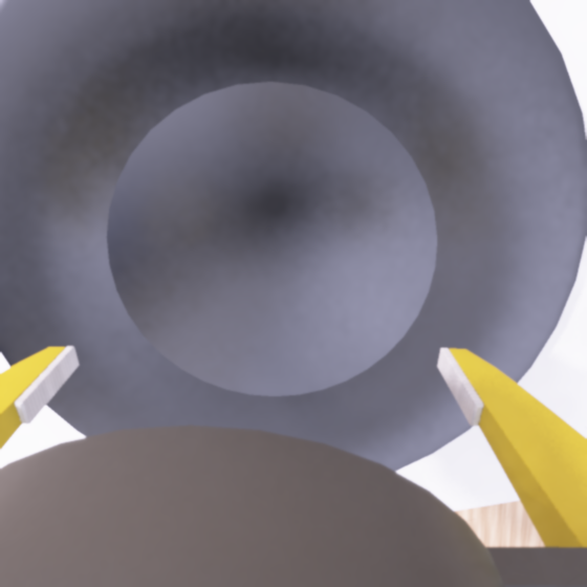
The plate at pixel column 285, row 209 closer than the spot at pixel column 303, row 350? (Y/N)
Y

Estimate the distance from the camera to the spot at pixel column 53, row 52. Round it.
~5 in

Find the depth of the spot at pixel column 383, row 21. Round it.
~5 in

How far off is the plate at pixel column 285, row 209 from the spot at pixel column 342, row 216? Round it.
~1 in

Could you tell me how far apart the spot at pixel column 408, row 144 and the spot at pixel column 556, row 223 really are? Round it.
~3 in

quick q: the spot at pixel column 556, row 223 under 13 in from the cam? (Y/N)
Y

